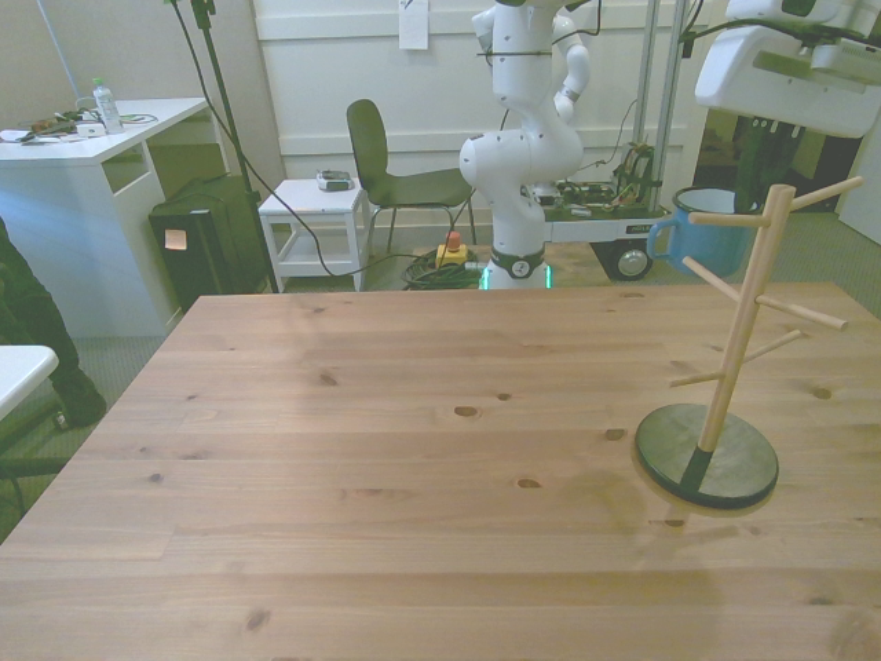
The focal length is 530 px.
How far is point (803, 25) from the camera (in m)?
0.485
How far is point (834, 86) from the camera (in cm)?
52.9
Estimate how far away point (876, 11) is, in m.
0.481
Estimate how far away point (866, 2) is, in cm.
47.3
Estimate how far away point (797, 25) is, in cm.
48.4
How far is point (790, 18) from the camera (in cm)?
47.7
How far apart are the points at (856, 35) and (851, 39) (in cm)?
1.1
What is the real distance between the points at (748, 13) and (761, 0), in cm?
1.5
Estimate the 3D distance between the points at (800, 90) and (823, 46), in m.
0.039
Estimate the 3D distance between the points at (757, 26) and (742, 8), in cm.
3.3
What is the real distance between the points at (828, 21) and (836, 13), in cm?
0.8
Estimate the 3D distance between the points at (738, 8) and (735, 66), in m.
0.062
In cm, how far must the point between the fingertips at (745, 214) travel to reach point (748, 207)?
1.7
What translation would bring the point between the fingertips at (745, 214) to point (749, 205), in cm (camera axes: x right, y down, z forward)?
-0.5, -0.5, -1.6
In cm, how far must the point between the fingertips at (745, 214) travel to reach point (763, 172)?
4.7
